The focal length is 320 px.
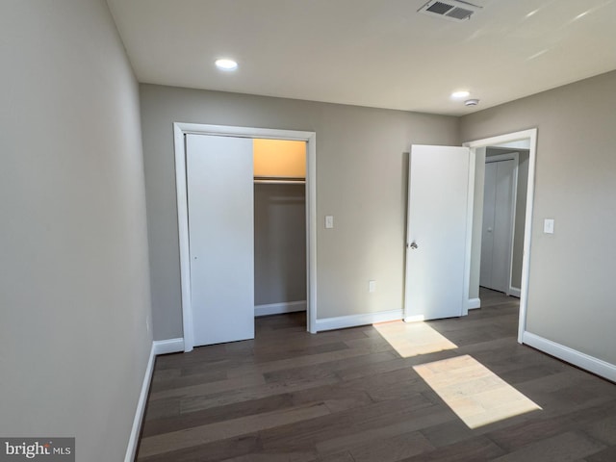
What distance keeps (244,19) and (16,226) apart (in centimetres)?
161

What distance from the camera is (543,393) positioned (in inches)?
94.0

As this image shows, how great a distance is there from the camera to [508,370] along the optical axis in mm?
2707

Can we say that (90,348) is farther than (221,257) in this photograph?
No

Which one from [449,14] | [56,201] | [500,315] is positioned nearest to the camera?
[56,201]

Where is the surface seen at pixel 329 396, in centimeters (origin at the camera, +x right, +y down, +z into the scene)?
(16, 122, 235)

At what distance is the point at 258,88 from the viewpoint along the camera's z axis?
2.83 m

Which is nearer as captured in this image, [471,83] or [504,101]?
[471,83]

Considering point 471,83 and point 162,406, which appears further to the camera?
point 471,83

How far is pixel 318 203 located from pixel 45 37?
8.51 feet

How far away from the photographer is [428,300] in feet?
12.5

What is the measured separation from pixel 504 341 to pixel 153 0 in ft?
13.0

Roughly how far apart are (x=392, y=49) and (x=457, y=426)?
8.13ft

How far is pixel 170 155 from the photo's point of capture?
2.84 metres

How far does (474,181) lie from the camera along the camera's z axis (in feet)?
13.0

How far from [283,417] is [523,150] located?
4.84 metres

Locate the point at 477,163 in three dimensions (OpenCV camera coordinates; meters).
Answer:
(2.15, -0.86, 4.03)

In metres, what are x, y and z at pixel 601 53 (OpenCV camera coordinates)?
(1.98, -1.20, 2.15)

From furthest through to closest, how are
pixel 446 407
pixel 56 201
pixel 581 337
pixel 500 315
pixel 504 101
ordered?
pixel 500 315 → pixel 504 101 → pixel 581 337 → pixel 446 407 → pixel 56 201

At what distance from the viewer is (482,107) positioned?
11.4 ft

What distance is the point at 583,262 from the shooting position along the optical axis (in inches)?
106

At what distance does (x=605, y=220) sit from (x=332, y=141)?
2414 mm

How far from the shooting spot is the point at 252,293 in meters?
3.26
